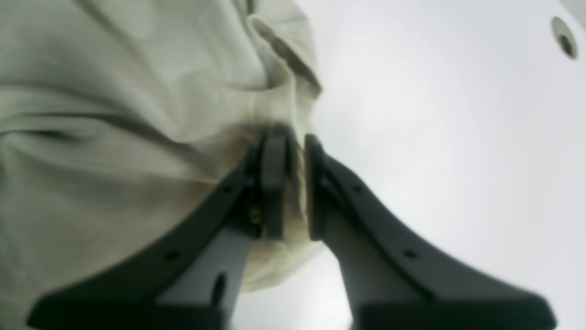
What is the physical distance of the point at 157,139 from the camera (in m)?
0.122

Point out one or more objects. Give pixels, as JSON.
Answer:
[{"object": "T-shirt", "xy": [115, 137]}]
